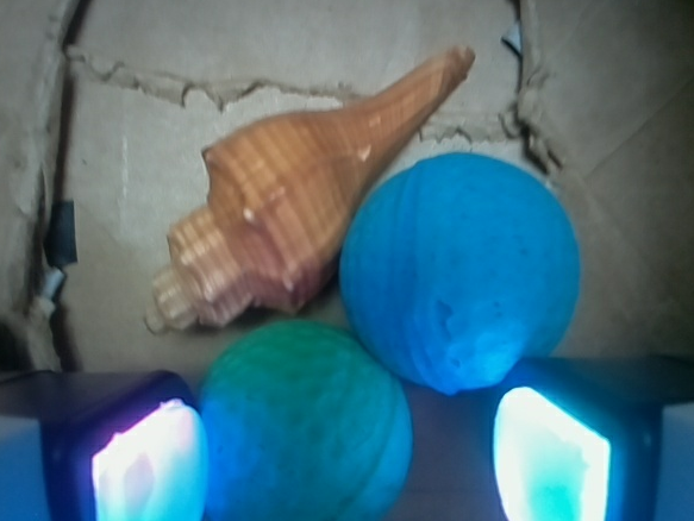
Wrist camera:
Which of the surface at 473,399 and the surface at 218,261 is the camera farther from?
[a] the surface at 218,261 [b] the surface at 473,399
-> [b]
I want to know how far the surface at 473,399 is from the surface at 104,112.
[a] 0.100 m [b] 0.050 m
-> [a]
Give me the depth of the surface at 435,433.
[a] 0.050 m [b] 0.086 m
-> [b]
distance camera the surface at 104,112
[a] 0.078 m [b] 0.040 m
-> [a]
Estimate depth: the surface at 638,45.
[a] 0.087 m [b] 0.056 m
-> [a]
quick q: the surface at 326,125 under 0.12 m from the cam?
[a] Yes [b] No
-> [a]
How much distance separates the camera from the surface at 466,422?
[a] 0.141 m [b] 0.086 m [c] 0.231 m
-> [b]
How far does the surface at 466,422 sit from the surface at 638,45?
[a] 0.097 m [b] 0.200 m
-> [a]
